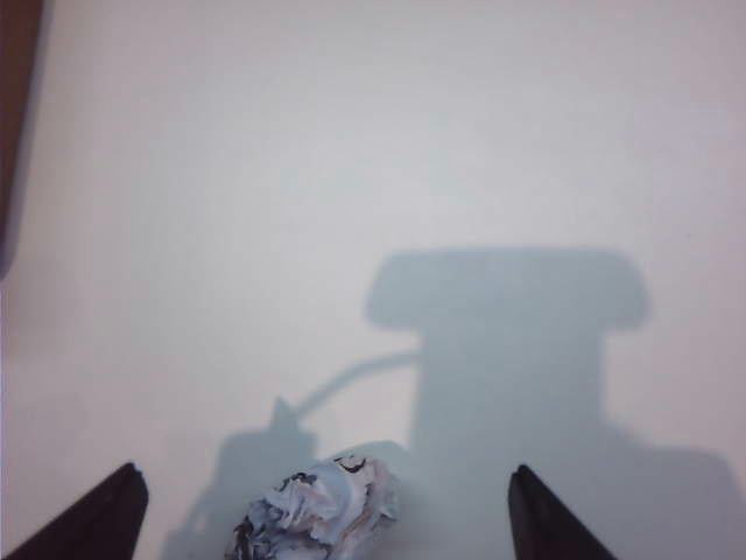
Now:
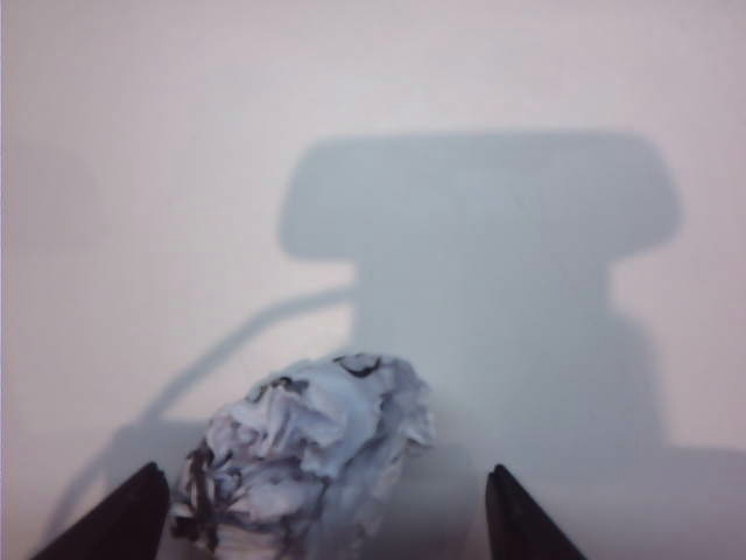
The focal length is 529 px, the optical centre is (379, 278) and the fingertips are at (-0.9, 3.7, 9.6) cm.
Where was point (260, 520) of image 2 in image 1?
out of view
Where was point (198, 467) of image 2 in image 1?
[243, 535]
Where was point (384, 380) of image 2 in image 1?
[368, 474]
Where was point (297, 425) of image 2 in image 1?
[309, 506]
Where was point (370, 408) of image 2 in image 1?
[358, 494]
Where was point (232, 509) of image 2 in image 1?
out of view
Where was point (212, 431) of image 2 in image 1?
[252, 511]
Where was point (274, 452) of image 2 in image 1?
[293, 525]
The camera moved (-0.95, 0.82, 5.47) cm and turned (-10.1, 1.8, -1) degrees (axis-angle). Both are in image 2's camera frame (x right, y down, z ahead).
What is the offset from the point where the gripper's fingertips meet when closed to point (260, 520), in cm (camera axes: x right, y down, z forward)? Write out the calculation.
Match in image 1: out of view, so can't triangulate
Estimated depth ≈ 9.5 cm
Right of the camera = (x - centre x) * depth / focal length = (260 - 379) * 9.5 / 529 = -2.1 cm
Down from the camera = (y - centre y) * depth / focal length = (520 - 278) * 9.5 / 529 = 4.3 cm
From the fingertips = (right, down, depth) - fingertips = (-2.1, 4.3, 9.5) - (-0.9, 3.7, 9.6) = (-1.2, 0.6, -0.1) cm
Between the fingers? yes
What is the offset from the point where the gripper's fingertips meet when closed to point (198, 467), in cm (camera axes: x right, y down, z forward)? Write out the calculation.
Match in image 1: (243, 535)
Lens distortion: small
Corrected for the turn = (243, 535) rotated by (10.1, -1.8, 1) degrees = (231, 427)
Parallax in y = 427 - 467 = -40 px
Pixels from centre = 427 - 278 = 149 px
Depth = (focal length * move down - pixels from centre * move ahead) / parallax = (529 * 0.82 - 149 * 5.47) / (-40) = (433.78 - 815.03) / (-40) = -381.25 / (-40) = 9.5 cm
Right of the camera = (x - centre x) * depth / focal length = (198 - 379) * 9.5 / 529 = -3.3 cm
Down from the camera = (y - centre y) * depth / focal length = (467 - 278) * 9.5 / 529 = 3.4 cm
From the fingertips = (right, down, depth) - fingertips = (-3.3, 3.4, 9.5) - (-0.9, 3.7, 9.6) = (-2.4, -0.3, -0.1) cm
Between the fingers? maybe
